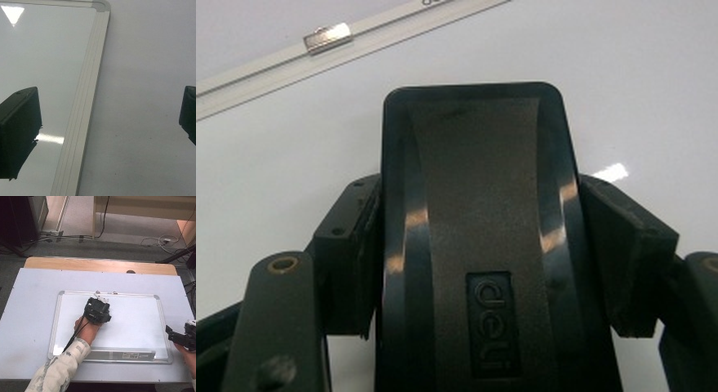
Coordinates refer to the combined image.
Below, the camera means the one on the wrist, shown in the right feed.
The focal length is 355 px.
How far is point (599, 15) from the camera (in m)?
0.148
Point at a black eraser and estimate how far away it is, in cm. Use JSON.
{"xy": [477, 245], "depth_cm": 7.9}
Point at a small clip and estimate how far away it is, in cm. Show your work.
Pixel: (329, 38)
Opposite edges: (305, 46), (349, 30)
Size in pixels = sqrt((349 - 305)^2 + (46 - 30)^2) = 47 px
Physical size ≈ 1.9 cm
Distance = focal length * physical size / size in pixels = 355 * 1.9 / 47 = 14.4 cm
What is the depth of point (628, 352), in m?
0.090
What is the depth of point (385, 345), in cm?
7.1
